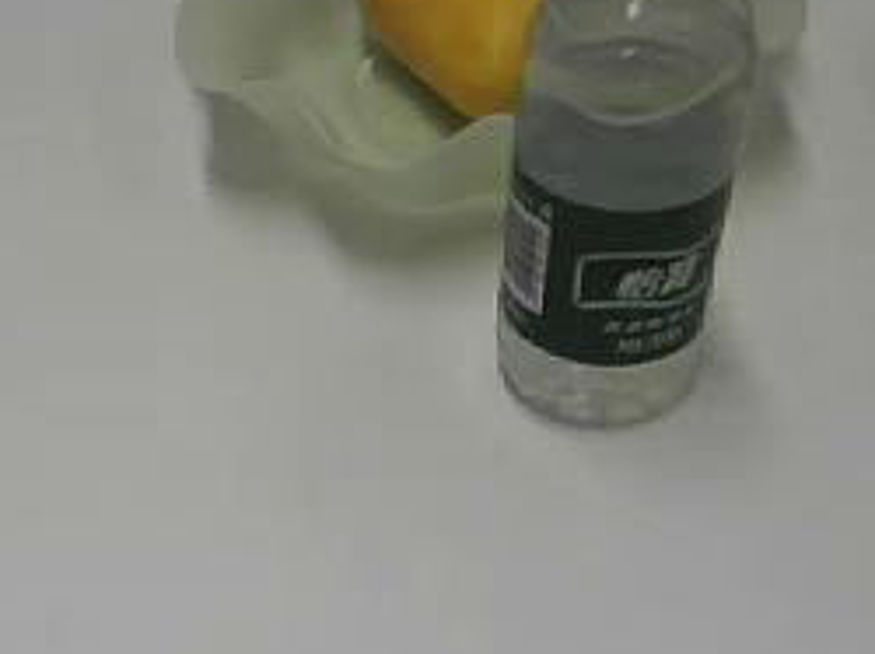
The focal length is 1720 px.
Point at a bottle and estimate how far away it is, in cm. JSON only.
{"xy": [638, 54], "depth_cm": 41.4}
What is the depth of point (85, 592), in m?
0.465
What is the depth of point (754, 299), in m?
0.529
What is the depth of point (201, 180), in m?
0.584
